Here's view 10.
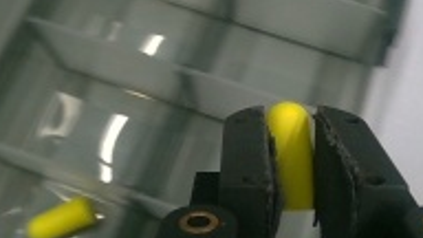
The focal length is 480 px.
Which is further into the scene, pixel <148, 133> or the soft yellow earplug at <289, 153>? pixel <148, 133>
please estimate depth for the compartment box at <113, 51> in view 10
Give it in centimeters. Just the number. 18.7
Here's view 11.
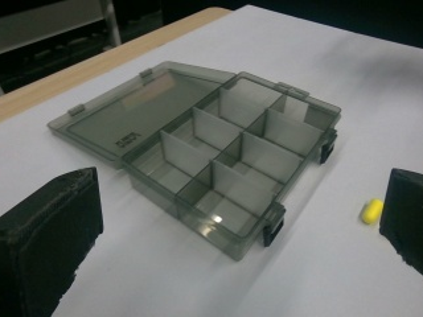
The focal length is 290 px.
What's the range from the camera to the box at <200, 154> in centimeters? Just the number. 26.4
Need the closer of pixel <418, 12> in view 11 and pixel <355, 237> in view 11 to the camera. pixel <355, 237> in view 11
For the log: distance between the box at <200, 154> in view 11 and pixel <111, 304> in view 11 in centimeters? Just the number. 13.8
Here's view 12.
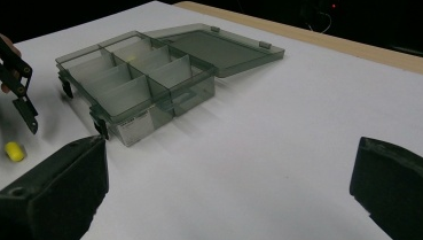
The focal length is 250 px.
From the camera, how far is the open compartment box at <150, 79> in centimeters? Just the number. 28.1
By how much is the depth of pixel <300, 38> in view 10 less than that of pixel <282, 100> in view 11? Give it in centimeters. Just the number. 11.4
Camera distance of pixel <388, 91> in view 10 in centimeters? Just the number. 21.6
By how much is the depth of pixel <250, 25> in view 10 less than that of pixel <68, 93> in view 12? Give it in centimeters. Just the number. 11.2
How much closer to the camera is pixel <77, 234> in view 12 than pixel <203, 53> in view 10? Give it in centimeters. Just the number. 15.8
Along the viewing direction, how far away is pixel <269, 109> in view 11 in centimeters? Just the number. 30.5
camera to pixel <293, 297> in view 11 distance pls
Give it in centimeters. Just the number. 21.5
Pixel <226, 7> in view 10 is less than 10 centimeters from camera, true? no
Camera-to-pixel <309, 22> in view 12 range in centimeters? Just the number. 148.0
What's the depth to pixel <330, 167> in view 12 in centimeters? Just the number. 22.2
